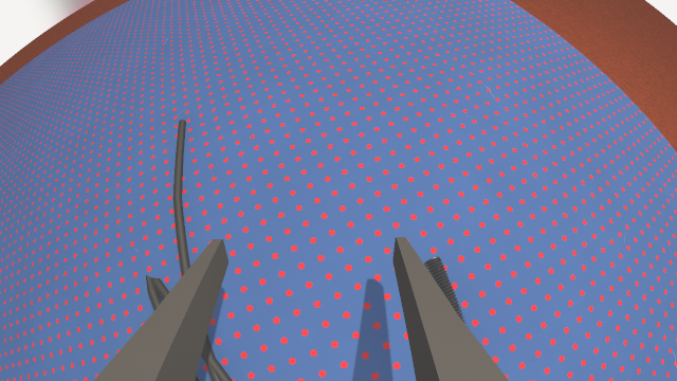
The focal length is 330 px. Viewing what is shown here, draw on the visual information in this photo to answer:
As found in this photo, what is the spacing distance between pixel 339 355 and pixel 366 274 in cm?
3.8

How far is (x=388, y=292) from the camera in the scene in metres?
0.136

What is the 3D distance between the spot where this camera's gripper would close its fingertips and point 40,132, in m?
0.313

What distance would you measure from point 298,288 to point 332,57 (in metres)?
0.165

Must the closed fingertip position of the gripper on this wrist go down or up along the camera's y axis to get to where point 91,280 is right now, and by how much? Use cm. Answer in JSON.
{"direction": "down", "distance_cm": 2.9}

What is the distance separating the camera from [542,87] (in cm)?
19.9

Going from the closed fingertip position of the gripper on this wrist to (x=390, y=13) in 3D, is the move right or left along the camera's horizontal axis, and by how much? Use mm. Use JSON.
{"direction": "right", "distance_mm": 58}

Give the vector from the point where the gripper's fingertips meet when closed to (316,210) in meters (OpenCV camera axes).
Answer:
(0.001, -0.013, 0.038)

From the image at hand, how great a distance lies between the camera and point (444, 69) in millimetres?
212

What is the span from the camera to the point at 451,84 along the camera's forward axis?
0.203 metres

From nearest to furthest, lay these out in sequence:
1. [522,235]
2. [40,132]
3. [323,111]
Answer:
[522,235] → [323,111] → [40,132]

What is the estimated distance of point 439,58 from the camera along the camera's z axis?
0.219 m

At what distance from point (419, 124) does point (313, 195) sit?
76 millimetres

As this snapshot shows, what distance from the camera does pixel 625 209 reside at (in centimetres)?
14.4

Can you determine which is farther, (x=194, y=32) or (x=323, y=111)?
(x=194, y=32)

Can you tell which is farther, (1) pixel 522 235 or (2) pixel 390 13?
(2) pixel 390 13

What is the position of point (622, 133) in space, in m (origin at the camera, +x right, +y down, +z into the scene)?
(0.209, -0.042, 0.173)

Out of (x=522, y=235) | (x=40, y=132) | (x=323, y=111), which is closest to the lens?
(x=522, y=235)

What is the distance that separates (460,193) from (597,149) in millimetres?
112

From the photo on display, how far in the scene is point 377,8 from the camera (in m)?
0.264

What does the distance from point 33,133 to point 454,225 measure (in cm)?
38.4

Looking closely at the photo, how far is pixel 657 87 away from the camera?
51.76 inches

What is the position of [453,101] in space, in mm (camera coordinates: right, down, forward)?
(73, -57, 194)

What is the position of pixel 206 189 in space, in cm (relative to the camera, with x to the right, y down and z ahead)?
(-7.3, 0.0, 17.2)

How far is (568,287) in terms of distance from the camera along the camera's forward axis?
127 mm

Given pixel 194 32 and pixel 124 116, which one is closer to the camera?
pixel 124 116

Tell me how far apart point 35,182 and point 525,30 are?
0.453m
